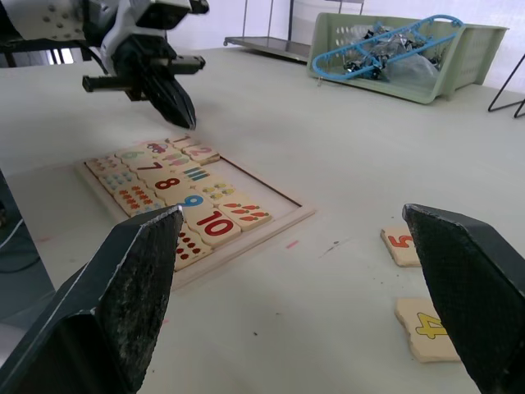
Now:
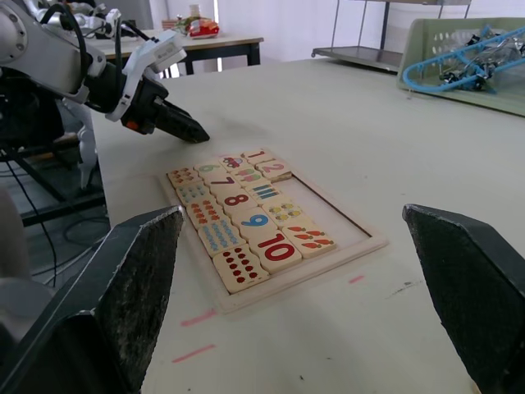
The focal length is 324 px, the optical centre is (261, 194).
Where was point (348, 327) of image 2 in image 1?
[291, 285]
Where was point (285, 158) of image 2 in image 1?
[210, 141]
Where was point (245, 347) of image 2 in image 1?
[198, 318]
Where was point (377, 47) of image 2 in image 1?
[285, 38]
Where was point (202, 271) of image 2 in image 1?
hidden
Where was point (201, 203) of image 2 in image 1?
[130, 189]
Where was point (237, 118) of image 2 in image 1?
hidden
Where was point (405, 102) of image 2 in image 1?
[315, 88]
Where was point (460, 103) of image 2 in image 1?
[362, 90]
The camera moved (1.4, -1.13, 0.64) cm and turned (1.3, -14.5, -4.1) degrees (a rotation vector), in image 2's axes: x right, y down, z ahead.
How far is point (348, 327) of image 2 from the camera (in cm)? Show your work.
In image 1: (291, 285)
Lens distortion: small
Corrected for the turn = (291, 285) rotated by (-1.3, 14.5, 4.1) degrees = (371, 303)
Shift in y = 303 - 327 = -24 px
Pixels from centre = 303 - 194 = 109 px
Depth = (focal length * move down - pixels from centre * move ahead) / shift = (324 * (-1.13) - 109 * 0.64) / (-24) = (-366.12 - 69.76) / (-24) = -435.88 / (-24) = 18.2 cm
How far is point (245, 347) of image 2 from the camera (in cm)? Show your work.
In image 1: (198, 318)
Lens distortion: small
Corrected for the turn = (198, 318) rotated by (-1.3, 14.5, 4.1) degrees = (272, 322)
Shift in x = 272 - 245 = 27 px
Pixels from centre = 272 - 261 = 11 px
Depth = (focal length * move right - pixels from centre * move ahead) / shift = (324 * 1.4 - 11 * 0.64) / 27 = (453.6 - 7.04) / 27 = 446.56 / 27 = 16.5 cm
